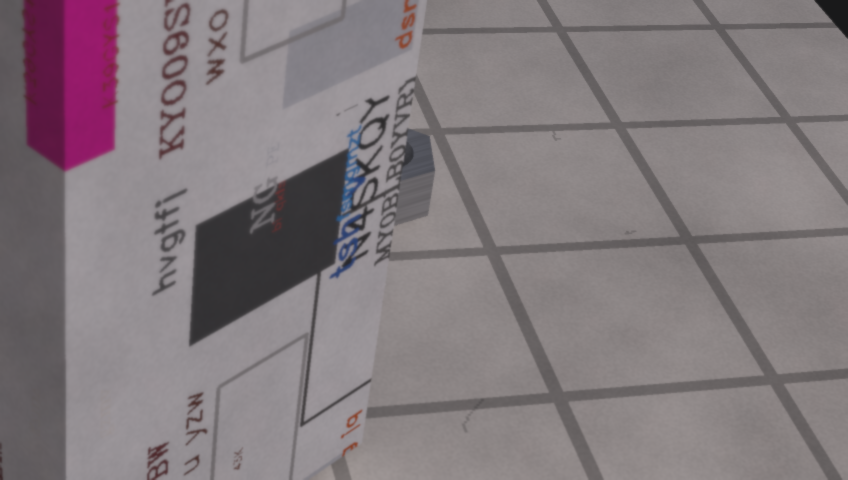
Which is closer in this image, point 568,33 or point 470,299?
point 470,299

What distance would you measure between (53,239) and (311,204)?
2.12 inches

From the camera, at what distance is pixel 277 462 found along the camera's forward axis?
0.304m

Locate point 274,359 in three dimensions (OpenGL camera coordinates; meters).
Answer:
(-0.026, -0.021, -0.285)

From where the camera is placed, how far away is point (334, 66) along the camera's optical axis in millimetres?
256

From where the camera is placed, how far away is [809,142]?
1.459 feet

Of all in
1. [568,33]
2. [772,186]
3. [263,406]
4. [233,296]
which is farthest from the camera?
[568,33]

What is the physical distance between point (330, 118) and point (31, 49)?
0.061 m

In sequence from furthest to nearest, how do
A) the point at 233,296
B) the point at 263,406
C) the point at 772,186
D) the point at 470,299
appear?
the point at 772,186, the point at 470,299, the point at 263,406, the point at 233,296

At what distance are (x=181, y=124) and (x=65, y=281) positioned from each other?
0.028 metres

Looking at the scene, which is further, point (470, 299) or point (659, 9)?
point (659, 9)

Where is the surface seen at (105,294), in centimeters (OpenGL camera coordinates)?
(-4.7, -0.8, -23.9)

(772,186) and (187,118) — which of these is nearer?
(187,118)

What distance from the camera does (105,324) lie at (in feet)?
0.796

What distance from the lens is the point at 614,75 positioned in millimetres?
460

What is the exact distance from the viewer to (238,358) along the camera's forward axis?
276 millimetres

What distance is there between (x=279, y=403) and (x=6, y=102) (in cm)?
9.2

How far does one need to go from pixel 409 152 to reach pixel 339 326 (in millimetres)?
105

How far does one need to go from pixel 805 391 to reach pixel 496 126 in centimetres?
11.6

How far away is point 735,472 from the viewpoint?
33.6 cm

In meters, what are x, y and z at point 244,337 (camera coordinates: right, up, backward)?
(-0.030, -0.017, -0.274)

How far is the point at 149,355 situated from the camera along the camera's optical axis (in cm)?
25.5

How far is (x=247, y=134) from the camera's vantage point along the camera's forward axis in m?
0.247
